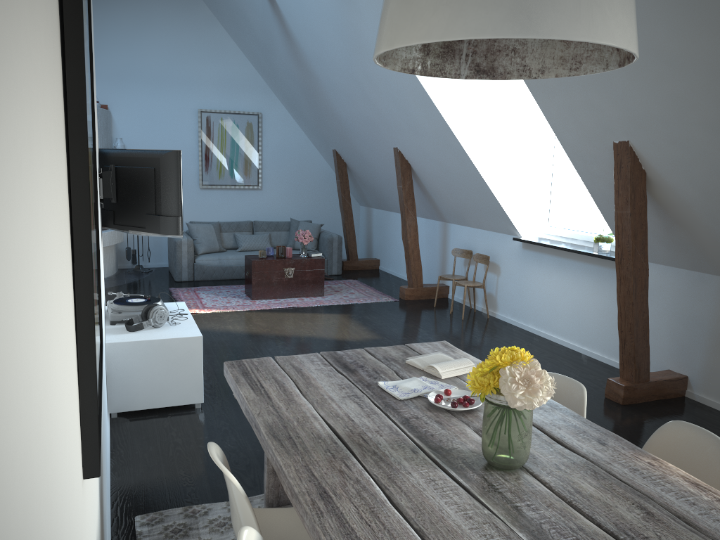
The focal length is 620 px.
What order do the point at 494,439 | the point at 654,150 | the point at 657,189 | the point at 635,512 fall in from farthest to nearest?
1. the point at 657,189
2. the point at 654,150
3. the point at 494,439
4. the point at 635,512

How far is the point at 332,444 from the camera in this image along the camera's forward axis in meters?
1.99

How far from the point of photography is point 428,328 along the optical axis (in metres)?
6.46

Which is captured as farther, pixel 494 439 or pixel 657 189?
pixel 657 189

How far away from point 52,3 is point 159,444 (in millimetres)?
3277

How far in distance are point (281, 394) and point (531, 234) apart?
186 inches

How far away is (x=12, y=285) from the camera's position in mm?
396

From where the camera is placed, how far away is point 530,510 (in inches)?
64.6

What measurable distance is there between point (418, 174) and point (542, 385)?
236 inches

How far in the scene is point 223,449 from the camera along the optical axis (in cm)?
364

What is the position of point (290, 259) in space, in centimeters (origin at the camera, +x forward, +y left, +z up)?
(762, 85, 12)

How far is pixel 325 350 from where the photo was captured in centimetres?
561

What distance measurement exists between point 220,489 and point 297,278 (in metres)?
4.61

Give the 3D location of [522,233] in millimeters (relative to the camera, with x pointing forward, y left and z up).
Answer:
(6513, -1700, 386)

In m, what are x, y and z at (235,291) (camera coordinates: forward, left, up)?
(8.01, 1.60, -0.28)

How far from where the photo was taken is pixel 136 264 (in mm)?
9499

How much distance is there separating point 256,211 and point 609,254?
19.9 feet

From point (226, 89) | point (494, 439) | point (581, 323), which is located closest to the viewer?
point (494, 439)

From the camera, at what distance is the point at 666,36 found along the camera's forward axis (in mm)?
3303

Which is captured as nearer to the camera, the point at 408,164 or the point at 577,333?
the point at 577,333

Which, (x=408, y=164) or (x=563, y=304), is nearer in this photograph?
(x=563, y=304)

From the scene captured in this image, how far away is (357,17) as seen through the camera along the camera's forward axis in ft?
19.1

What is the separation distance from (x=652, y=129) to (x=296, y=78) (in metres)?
5.59
